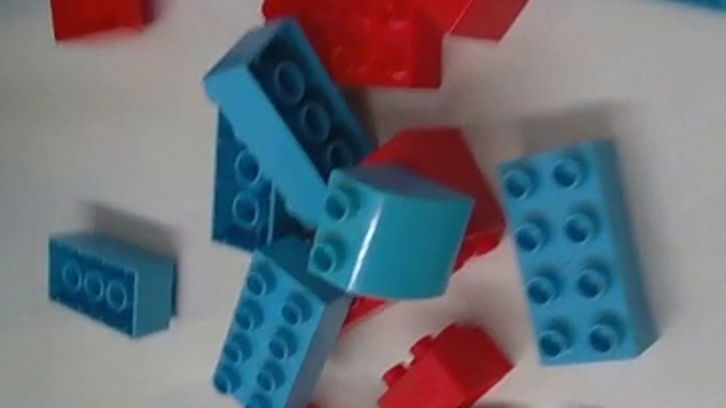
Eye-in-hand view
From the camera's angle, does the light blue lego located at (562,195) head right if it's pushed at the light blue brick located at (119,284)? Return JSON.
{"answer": "no"}

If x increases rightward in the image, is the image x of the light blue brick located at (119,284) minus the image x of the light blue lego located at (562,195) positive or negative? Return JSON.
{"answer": "negative"}

